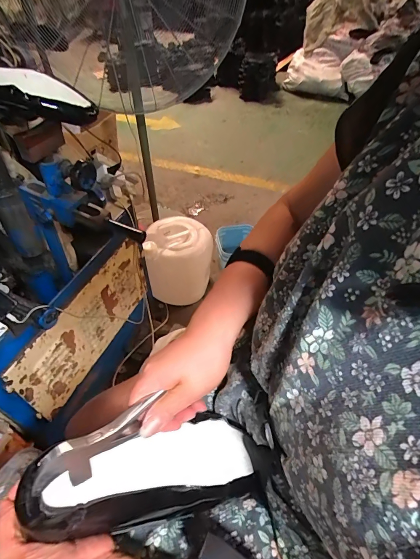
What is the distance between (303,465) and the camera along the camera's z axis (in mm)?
253

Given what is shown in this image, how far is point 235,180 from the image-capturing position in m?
2.445

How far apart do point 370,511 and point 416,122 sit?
0.764 ft

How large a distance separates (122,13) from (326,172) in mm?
1166

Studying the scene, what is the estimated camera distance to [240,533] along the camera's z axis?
34.2cm

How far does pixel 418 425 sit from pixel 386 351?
38 mm

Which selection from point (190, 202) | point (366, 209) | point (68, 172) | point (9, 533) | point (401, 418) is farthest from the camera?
point (190, 202)

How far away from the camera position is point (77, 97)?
1.766ft

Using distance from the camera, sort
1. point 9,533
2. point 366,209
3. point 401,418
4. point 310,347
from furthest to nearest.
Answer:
point 9,533 > point 310,347 > point 366,209 > point 401,418

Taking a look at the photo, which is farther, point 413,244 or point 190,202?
point 190,202

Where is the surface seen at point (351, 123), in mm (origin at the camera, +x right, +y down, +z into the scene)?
(127, -140, 294)

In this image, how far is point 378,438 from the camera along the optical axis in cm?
18.0

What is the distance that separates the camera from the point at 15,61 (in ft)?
2.396

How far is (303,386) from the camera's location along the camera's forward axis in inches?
9.74

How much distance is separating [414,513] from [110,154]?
1502mm

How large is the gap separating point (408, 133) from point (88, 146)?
1254 millimetres

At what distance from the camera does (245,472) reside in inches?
14.68

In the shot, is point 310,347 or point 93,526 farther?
point 93,526

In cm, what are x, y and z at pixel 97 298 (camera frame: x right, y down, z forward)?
(-34.6, 5.9, 100.3)

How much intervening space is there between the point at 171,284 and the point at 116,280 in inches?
16.96

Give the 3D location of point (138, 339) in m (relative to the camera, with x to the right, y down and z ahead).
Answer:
(-0.297, 0.249, 1.357)

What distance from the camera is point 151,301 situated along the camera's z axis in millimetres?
1500
